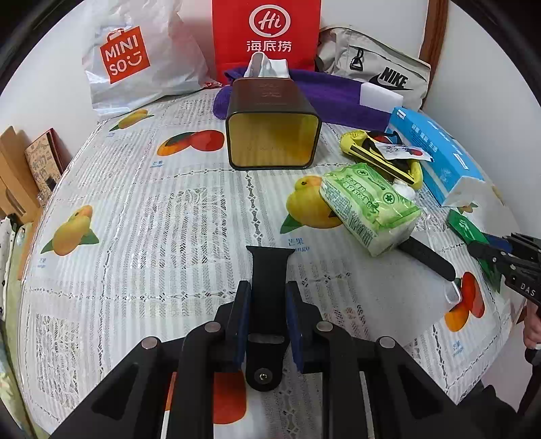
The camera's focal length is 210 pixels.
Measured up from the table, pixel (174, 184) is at 0.0 centimeters.
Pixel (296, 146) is 2.5 centimeters above the table.
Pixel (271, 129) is 4.3 centimeters above the table.
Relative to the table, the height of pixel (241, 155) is 1.6 centimeters.
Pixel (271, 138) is 3.4 centimeters above the table.
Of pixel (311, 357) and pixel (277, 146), pixel (311, 357) is higher.
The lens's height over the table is 12.8 centimeters.
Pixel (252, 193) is 0.0 centimeters above the table.
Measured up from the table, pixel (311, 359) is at 5.2 centimeters.
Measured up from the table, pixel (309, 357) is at 5.1 centimeters.
